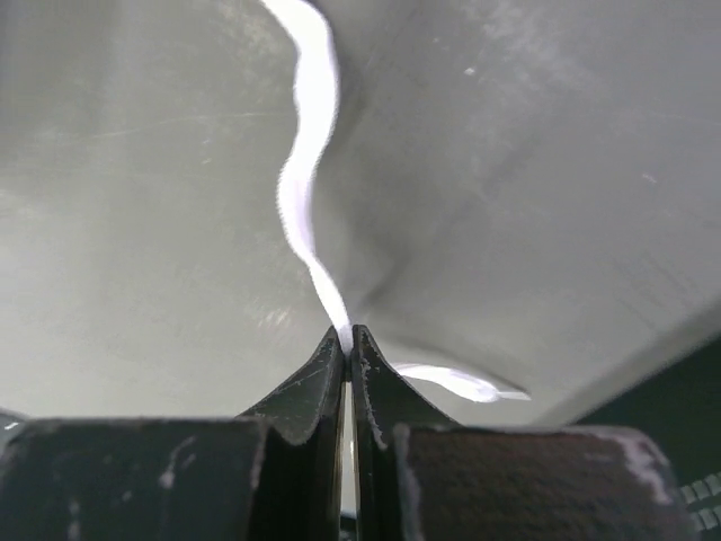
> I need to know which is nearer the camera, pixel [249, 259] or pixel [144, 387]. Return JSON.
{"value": "pixel [249, 259]"}
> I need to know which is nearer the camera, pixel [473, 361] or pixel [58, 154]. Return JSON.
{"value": "pixel [58, 154]"}
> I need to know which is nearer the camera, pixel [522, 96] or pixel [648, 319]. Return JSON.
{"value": "pixel [522, 96]"}
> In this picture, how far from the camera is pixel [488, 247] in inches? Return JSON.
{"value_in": 5.4}
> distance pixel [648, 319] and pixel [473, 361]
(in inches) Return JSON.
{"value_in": 2.5}
